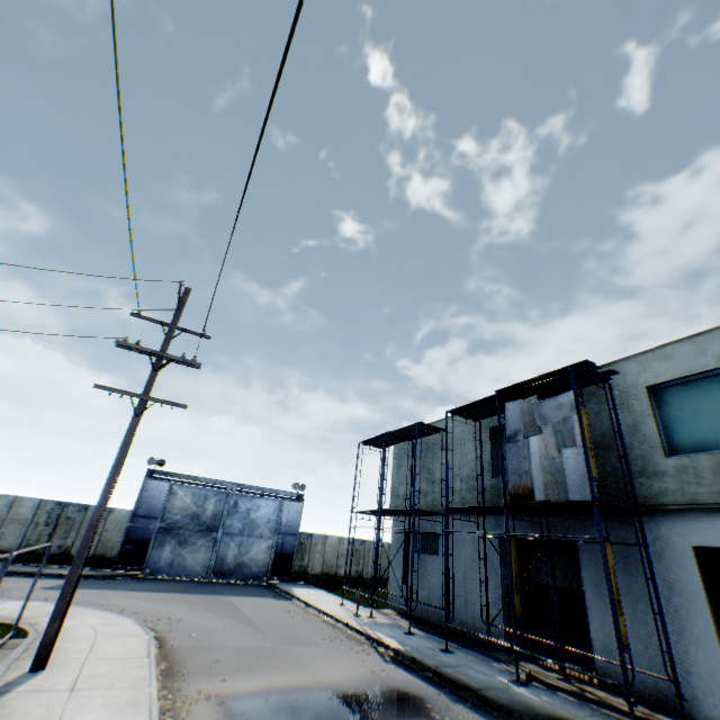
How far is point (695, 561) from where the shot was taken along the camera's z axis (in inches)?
391

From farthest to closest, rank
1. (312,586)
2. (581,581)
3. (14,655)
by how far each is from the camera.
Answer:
(312,586), (581,581), (14,655)

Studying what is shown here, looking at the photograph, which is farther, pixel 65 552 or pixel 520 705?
pixel 65 552

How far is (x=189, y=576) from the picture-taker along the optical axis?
23.9 metres

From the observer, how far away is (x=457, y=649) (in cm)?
1305

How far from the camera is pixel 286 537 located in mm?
27469

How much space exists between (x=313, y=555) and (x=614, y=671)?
21.7m

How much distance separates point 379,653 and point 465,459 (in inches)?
363

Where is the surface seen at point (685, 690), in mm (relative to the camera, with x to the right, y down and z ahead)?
(8446, 8563, 9336)

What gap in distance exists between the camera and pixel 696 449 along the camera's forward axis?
10.6 meters

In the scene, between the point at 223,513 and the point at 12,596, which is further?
the point at 223,513

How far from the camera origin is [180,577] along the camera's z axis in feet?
77.7

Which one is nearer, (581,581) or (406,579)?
(581,581)

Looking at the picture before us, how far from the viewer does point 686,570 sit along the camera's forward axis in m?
10.0

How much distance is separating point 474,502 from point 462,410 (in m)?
4.64

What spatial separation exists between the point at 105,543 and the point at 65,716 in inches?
812

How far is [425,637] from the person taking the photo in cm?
1437

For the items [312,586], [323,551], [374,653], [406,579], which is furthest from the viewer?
[323,551]

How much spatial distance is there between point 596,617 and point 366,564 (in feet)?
70.8

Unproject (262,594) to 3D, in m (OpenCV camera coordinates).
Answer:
(-5.69, 13.70, 21.03)

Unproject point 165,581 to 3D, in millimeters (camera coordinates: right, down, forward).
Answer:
(-11725, 13356, 21750)

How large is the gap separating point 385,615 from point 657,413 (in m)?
15.1

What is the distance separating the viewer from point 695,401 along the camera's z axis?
433 inches
